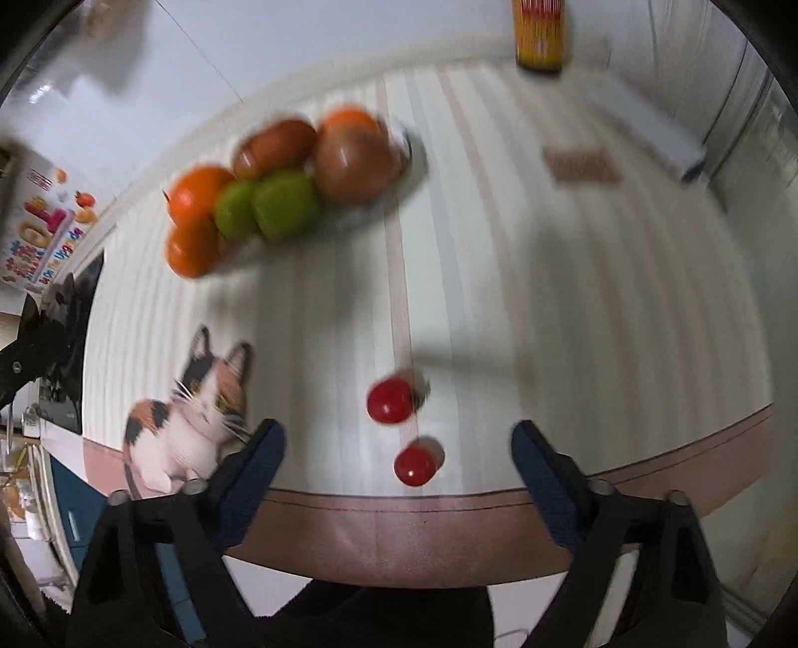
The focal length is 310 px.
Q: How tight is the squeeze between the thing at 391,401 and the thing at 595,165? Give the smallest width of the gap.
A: 21.3 cm.
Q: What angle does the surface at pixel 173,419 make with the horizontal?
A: 0°.
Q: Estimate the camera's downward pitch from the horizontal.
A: 69°.
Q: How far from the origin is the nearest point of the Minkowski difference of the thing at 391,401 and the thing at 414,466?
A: 1.7 cm.
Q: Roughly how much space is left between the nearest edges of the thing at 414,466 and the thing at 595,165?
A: 24.2 cm.
